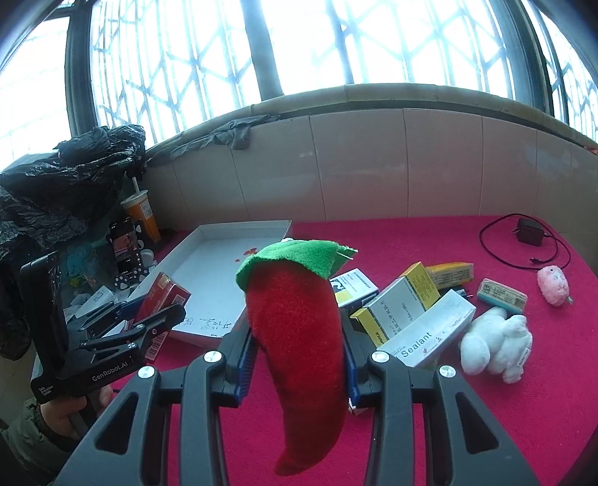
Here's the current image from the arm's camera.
(1) How far is it from the sealant box at (430, 333) over to the red chilli plush at (295, 329)?
Options: 3 inches | 7 inches | 5 inches | 2 inches
Solution: 7 inches
(2) From the camera's point of view, which is nearer: the red chilli plush at (295, 329) or the point at (438, 96)?
Options: the point at (438, 96) | the red chilli plush at (295, 329)
Solution: the red chilli plush at (295, 329)
(3) Could you estimate how far the sealant box at (430, 333) is from the camera?
Options: 8 inches | 5 inches
Solution: 8 inches
